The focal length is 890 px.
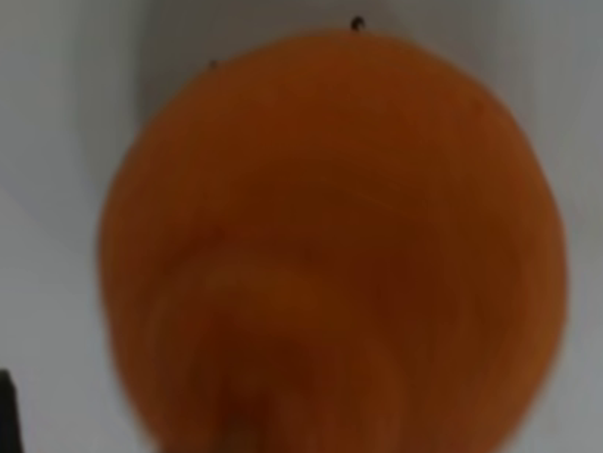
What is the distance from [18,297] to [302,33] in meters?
0.084

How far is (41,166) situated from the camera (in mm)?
188

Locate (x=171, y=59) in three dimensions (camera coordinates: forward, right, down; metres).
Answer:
(0.181, -0.026, -0.034)

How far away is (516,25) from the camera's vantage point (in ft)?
0.572

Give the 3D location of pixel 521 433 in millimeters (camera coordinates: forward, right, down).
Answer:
(197, 48, 45)

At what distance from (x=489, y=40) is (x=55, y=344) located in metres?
0.113

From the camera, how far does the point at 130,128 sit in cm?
18.5

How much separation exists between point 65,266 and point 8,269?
0.49 inches

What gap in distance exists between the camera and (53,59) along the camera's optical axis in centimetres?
18.2

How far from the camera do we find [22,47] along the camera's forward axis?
182 millimetres

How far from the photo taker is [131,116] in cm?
18.5

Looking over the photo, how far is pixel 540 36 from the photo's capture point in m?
0.174

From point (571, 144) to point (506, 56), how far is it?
0.022 metres

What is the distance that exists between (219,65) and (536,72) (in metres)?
0.062

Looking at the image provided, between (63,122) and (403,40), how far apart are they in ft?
0.234

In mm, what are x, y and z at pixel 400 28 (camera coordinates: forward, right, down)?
(176, 20, -39)

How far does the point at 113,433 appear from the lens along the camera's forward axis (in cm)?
20.4

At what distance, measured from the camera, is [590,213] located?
0.599ft
